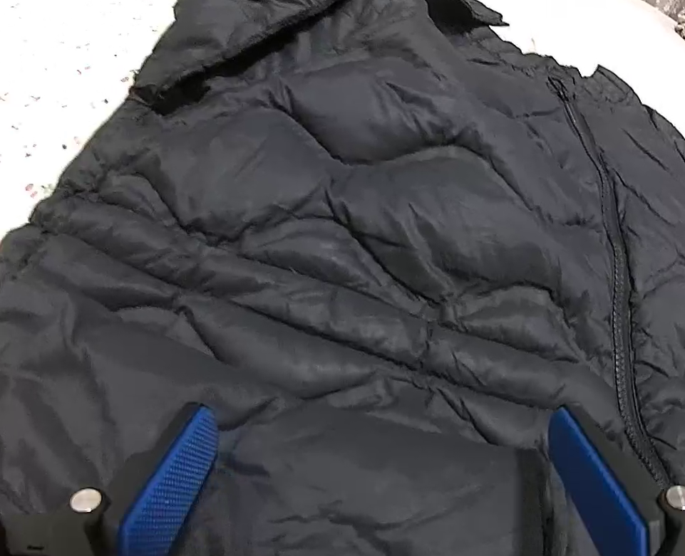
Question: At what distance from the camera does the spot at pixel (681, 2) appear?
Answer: 1.372 m

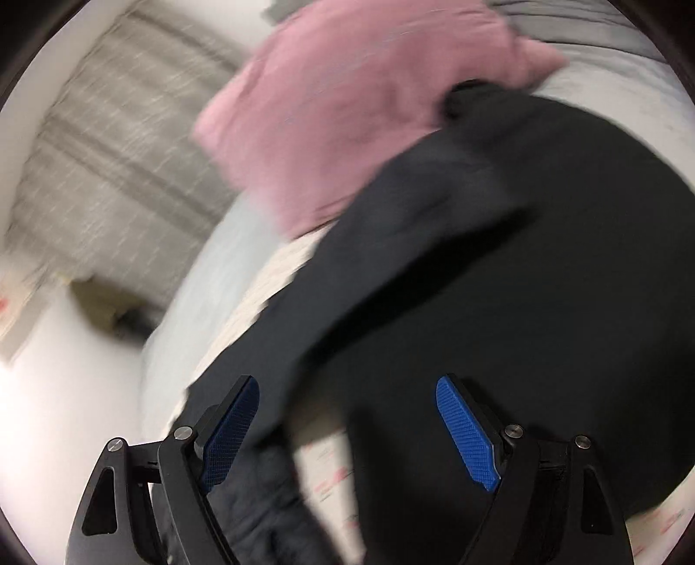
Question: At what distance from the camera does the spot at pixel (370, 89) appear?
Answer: 0.272 m

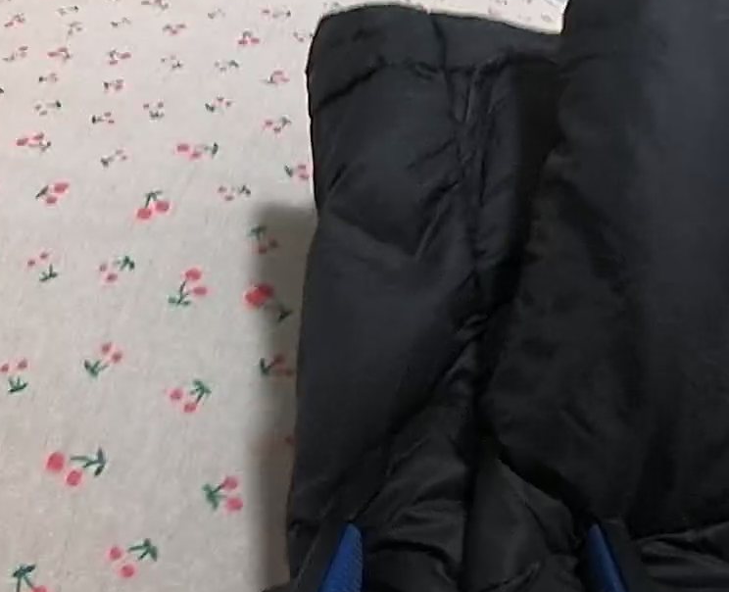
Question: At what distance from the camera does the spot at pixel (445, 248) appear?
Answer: 0.140 m

